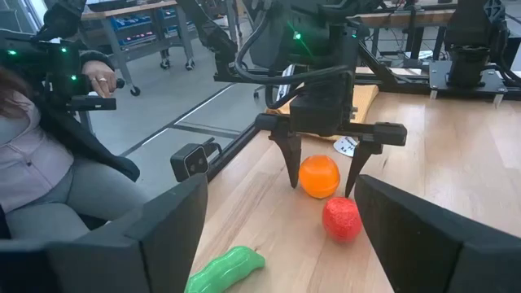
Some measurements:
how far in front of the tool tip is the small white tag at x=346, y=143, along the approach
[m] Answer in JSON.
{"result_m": 0.310}
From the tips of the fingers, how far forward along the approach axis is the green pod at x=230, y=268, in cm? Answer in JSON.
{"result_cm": 9.1}
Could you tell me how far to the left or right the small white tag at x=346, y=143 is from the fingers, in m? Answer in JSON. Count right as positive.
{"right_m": 0.131}
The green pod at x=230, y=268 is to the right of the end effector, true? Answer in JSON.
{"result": false}
